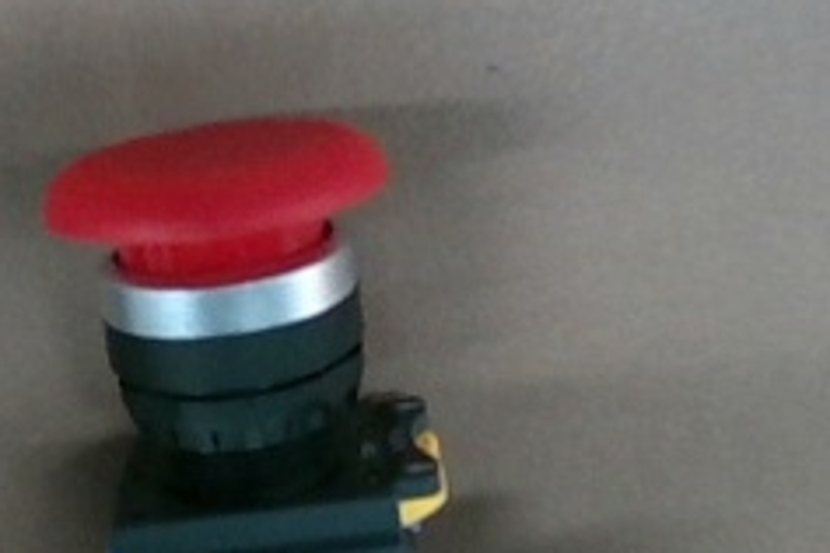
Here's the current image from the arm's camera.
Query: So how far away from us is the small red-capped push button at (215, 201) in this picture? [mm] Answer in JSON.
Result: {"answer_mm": 148}
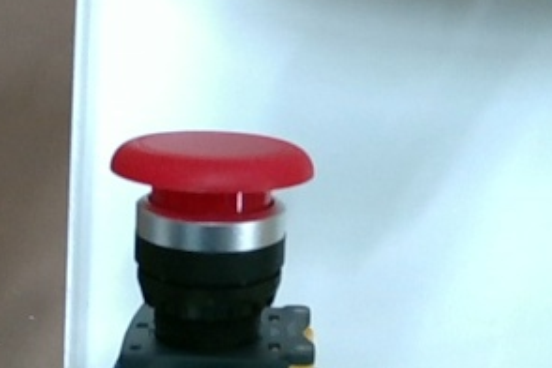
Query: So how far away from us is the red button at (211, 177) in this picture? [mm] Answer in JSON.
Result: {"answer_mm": 130}
